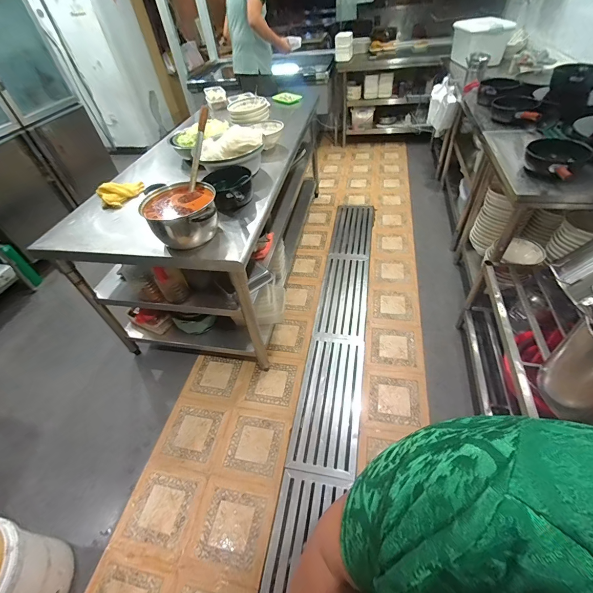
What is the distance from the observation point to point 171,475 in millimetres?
1266

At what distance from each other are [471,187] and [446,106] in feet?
2.412

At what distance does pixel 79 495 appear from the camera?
1.224 meters

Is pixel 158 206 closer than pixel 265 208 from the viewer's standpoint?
Yes

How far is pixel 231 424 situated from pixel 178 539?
0.433 metres

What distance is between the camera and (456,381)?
136.9cm

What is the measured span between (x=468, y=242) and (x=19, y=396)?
2463 millimetres

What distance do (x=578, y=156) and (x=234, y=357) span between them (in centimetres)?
165.4

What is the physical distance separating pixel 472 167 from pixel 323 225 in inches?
39.59

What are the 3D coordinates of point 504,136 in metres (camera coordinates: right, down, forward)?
(0.928, -0.711, 1.369)

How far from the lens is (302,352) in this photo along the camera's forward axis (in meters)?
1.616

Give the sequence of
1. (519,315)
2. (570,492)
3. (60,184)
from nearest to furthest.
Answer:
(570,492)
(519,315)
(60,184)

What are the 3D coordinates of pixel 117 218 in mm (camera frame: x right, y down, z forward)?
(-751, -324, 1284)

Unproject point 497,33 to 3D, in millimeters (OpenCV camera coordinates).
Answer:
(1216, -1593, 1857)

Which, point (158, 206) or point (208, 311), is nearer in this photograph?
point (158, 206)

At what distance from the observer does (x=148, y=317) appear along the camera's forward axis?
1.488 metres

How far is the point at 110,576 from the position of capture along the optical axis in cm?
108.5

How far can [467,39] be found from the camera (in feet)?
6.688

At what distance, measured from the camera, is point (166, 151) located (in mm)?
1552

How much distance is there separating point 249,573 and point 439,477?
1.232 metres

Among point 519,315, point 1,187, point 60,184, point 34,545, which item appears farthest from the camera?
point 60,184

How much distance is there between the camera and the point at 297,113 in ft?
6.758

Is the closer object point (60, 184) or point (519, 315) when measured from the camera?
point (519, 315)
